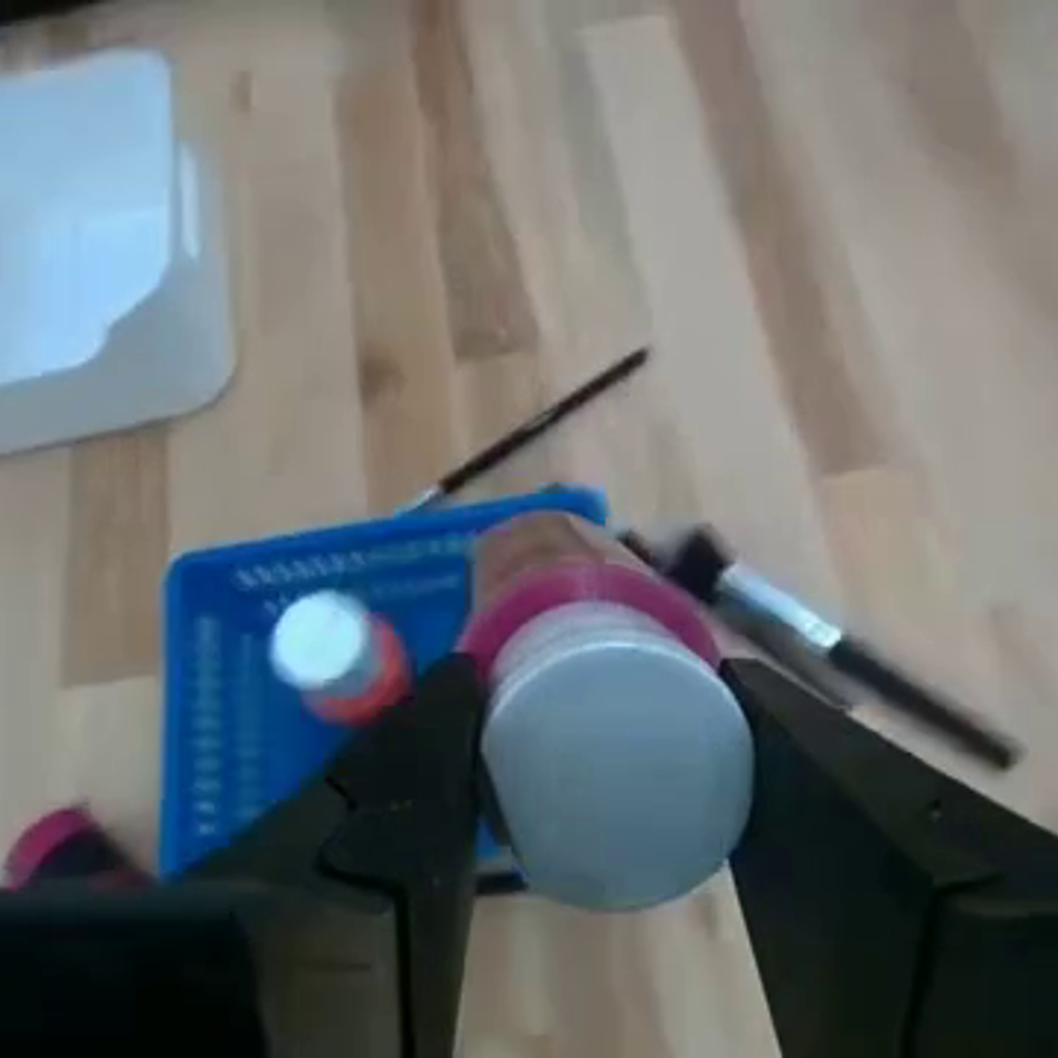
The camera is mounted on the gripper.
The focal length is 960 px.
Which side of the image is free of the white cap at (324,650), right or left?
right

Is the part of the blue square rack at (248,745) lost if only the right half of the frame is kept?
yes

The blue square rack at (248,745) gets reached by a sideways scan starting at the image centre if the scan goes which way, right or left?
left

